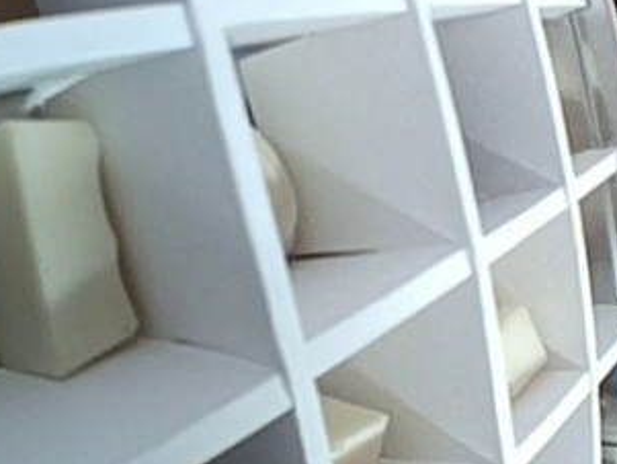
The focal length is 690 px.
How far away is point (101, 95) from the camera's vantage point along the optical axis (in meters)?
0.089

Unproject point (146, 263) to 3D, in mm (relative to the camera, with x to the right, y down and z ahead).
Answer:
(-22, 4, 93)

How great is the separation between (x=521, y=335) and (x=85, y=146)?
105 mm

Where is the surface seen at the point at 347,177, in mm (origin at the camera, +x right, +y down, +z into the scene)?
(7, -9, 121)

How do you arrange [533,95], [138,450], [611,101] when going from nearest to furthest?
[138,450]
[533,95]
[611,101]

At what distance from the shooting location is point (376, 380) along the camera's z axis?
0.415 feet

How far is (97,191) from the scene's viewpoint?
0.303 feet

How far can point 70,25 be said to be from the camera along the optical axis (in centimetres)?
6.9

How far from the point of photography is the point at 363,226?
4.78 inches

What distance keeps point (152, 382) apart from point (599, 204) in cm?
14.0

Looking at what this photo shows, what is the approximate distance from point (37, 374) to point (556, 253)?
11.1cm

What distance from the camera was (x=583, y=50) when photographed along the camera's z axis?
0.556 feet

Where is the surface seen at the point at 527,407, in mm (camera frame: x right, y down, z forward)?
(48, 37, 142)

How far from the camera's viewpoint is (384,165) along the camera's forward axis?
11.7 centimetres

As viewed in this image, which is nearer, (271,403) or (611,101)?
(271,403)

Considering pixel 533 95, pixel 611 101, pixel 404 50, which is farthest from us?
pixel 611 101

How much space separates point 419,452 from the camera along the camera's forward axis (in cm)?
12.6

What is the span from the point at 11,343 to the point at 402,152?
7.0 cm

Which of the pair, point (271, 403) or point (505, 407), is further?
point (505, 407)

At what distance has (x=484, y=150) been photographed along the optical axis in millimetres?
149

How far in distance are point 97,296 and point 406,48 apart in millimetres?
63

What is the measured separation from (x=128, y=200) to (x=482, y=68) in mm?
88

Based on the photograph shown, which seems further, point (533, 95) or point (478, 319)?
point (533, 95)
